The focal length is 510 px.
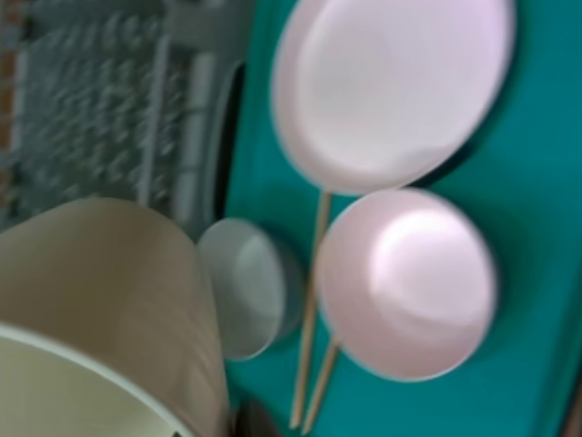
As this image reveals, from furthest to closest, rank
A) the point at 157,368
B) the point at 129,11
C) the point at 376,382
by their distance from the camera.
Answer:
the point at 129,11, the point at 376,382, the point at 157,368

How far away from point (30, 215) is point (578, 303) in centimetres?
75.9

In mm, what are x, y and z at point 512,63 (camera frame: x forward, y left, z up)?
(333, -134, 95)

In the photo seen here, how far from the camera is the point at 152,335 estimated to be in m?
0.064

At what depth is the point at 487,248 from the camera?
341 millimetres

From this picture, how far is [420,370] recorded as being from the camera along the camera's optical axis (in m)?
0.326

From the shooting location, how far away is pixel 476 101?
1.099 ft

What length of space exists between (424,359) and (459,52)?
0.199m

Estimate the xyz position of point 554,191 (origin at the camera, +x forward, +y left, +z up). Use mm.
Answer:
(317, -152, 15)

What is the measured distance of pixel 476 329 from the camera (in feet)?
1.018

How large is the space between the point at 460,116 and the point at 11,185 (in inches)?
29.20

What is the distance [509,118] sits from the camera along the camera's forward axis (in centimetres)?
33.4

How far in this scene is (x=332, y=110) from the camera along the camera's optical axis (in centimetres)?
41.1

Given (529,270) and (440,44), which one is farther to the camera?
(440,44)

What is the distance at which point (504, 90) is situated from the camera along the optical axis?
337 mm

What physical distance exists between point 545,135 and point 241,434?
0.991 feet

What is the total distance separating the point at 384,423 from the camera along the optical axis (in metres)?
0.387

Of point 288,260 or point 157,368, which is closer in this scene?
point 157,368

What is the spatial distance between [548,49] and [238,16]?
0.249 metres

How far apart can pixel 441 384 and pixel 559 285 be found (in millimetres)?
101

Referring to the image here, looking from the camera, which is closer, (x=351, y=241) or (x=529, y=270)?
(x=529, y=270)

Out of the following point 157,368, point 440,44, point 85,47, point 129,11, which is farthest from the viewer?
point 85,47

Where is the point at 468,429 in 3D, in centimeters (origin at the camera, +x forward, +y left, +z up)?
(34.6, -11.6, -14.0)
